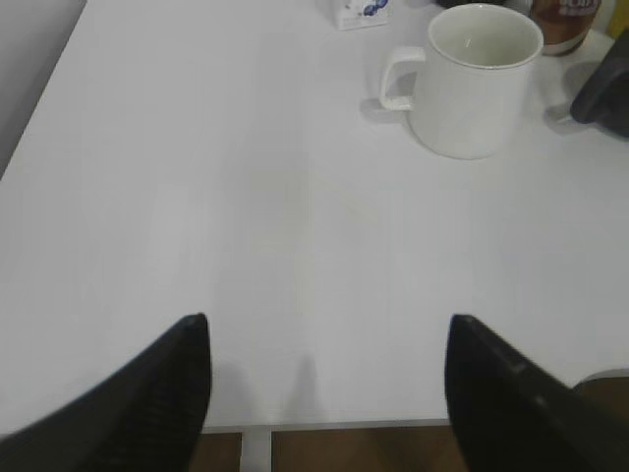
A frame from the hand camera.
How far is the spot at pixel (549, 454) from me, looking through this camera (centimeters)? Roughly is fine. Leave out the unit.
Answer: 7
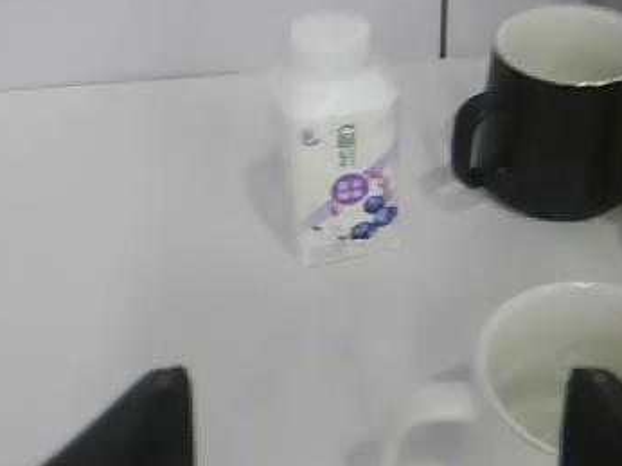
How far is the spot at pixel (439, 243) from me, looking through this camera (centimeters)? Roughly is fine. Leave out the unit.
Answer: 46
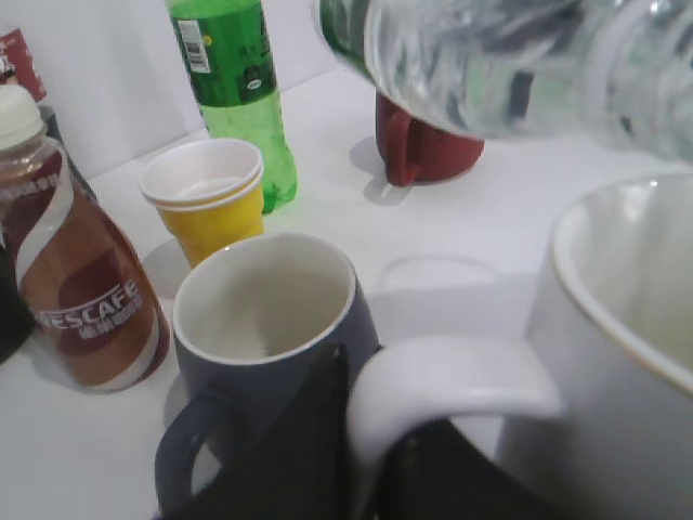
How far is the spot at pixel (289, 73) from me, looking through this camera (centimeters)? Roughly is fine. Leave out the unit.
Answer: 62
